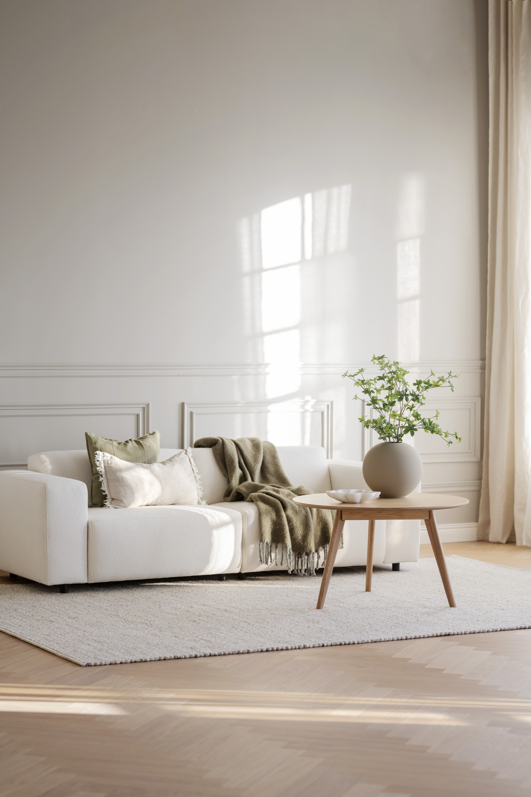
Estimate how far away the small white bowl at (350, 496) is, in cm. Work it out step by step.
Edge pixels: (326, 493), (380, 493)
Actual span ≈ 27.2 cm
Apparent span = 380 - 326 = 54 px
Focal length ≈ 1870 px
Distance from the camera = focal length · actual span / apparent span = 1870 · 27.2 / 54 = 941.9 cm
